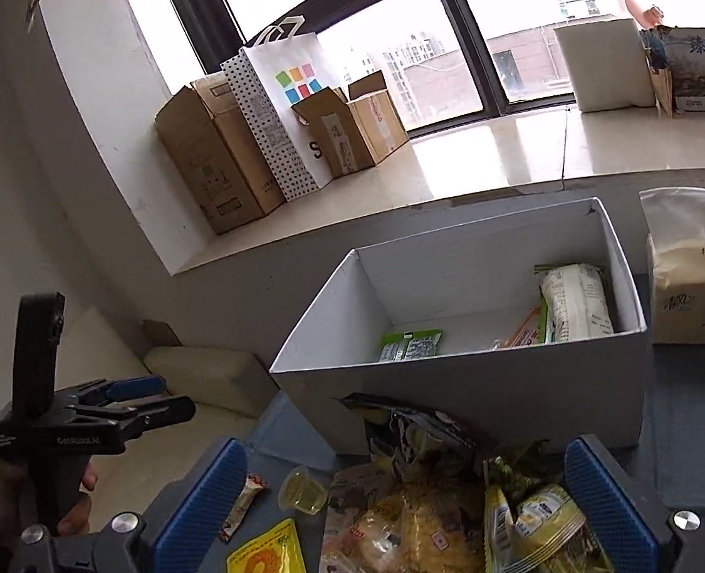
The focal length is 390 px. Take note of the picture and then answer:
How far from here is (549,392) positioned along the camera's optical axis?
0.719ft

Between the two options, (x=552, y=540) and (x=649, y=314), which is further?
(x=649, y=314)

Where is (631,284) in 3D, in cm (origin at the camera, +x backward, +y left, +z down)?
(-20.2, -17.9, -0.6)

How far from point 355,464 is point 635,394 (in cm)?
25.8

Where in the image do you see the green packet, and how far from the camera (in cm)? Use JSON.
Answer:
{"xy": [409, 346], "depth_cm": 43.1}

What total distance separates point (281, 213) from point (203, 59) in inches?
29.07

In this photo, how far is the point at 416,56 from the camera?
887mm

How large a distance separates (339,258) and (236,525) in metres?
0.412

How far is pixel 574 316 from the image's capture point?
260 millimetres

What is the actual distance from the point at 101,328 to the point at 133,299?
0.158 m

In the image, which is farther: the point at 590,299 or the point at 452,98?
the point at 452,98

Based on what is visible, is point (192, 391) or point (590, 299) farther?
point (192, 391)

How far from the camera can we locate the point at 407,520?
0.212 metres

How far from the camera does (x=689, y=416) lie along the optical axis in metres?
0.206

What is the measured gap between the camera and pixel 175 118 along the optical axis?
2.794 ft

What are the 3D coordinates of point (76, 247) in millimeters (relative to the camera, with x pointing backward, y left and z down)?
(-1142, 1015, -170)

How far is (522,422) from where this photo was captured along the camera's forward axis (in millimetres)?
244

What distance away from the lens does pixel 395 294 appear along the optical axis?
1.582 feet
